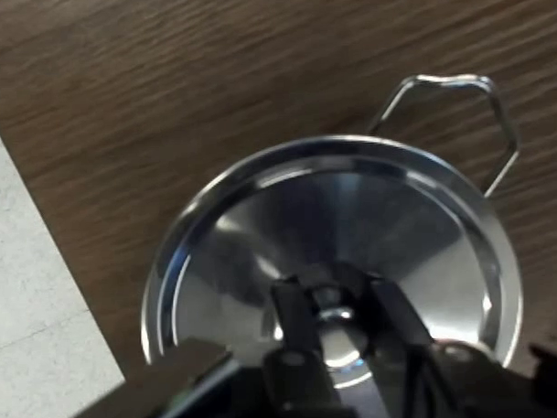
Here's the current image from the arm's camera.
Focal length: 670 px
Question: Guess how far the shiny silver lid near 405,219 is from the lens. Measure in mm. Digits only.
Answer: 186

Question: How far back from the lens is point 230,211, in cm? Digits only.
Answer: 18.5

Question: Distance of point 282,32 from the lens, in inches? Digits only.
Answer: 7.7

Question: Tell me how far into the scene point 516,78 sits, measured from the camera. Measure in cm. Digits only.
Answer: 20.2

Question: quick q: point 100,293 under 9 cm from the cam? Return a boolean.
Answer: False

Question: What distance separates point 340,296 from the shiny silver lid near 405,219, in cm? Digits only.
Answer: 3.1

